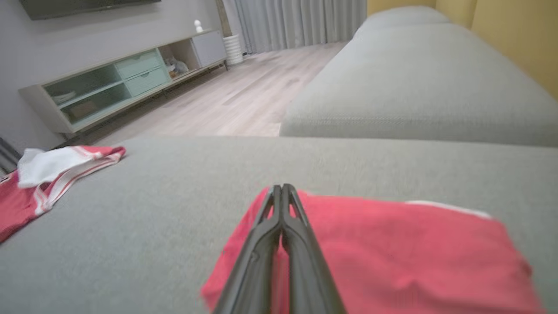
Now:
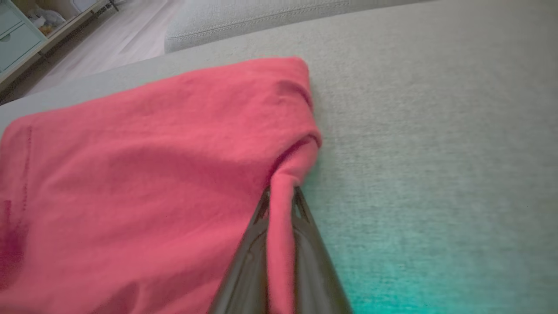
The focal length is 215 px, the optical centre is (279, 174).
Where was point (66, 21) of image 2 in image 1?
[189, 71]
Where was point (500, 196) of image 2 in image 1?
out of view
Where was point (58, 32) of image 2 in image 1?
[181, 78]
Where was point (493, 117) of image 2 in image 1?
out of view
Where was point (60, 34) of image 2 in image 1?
[181, 79]
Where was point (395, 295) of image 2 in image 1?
out of view
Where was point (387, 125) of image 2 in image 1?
out of view
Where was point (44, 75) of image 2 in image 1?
[159, 106]
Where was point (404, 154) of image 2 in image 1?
out of view
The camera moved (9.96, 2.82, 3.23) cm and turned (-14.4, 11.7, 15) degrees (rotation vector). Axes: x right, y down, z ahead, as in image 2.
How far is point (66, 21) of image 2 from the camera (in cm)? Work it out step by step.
Same point in image 1: (189, 71)
Lens distortion: too large to triangulate
Depth by eye ≈ 179.2 cm
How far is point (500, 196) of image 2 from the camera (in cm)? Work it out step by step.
Same point in image 1: out of view, so can't triangulate
Depth by eye ≈ 8.8 cm
